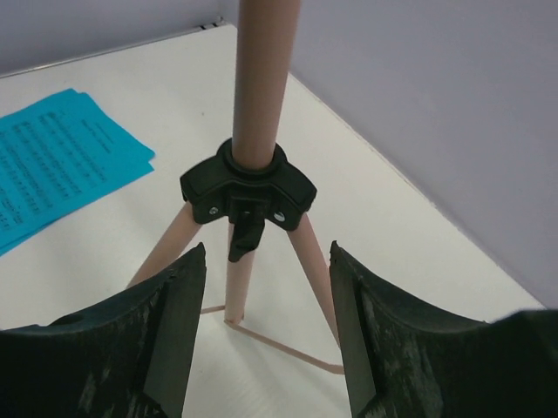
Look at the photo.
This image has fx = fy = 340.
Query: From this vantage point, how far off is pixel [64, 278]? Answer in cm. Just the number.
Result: 38.3
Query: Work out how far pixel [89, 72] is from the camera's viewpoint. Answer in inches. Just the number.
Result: 22.9
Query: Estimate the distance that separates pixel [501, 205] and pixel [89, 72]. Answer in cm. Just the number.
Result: 67.9
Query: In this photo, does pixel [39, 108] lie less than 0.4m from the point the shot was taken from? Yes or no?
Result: no
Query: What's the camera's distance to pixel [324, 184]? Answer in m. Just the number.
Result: 0.520
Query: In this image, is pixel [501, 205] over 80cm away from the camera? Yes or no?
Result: no
